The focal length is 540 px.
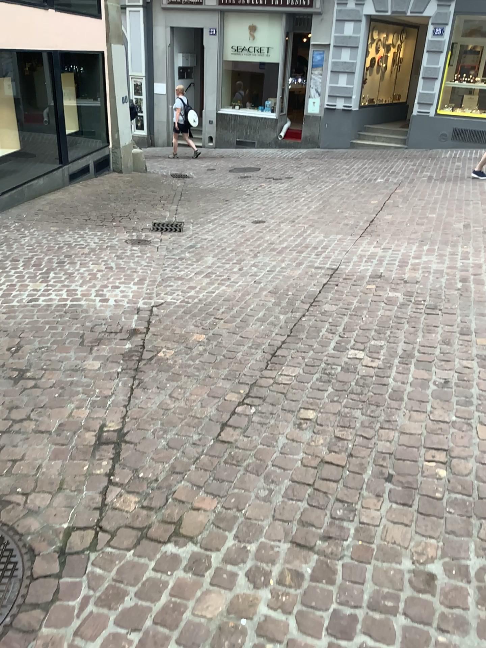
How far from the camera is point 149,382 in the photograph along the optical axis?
3.10 meters

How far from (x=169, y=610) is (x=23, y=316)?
2.79m

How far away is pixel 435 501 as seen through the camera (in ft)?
6.89

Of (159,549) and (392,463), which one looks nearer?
(159,549)

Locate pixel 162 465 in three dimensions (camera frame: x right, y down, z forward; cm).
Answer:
(-35, 66, 239)

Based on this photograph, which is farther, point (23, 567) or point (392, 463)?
point (392, 463)

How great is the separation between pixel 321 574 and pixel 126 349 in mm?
2088

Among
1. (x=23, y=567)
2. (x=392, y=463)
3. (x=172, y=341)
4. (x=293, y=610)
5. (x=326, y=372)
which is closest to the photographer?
(x=293, y=610)

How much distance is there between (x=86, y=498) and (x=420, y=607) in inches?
51.8

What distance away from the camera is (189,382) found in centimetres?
308

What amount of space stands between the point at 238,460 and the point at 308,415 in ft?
1.60

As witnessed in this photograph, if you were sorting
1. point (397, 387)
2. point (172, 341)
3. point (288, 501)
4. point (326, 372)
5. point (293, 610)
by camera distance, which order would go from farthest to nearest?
point (172, 341), point (326, 372), point (397, 387), point (288, 501), point (293, 610)

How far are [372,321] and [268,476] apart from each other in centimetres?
179

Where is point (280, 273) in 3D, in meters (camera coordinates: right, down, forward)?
(0.35, -0.39, 4.78)

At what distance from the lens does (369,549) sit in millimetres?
1888

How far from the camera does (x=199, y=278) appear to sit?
475cm

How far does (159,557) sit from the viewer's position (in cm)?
191

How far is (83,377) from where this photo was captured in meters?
3.14

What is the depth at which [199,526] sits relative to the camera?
2037mm

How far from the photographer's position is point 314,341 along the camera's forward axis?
138 inches

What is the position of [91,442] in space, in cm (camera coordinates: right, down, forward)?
(-71, 60, 255)

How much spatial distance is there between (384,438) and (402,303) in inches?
69.4

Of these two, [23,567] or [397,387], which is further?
[397,387]
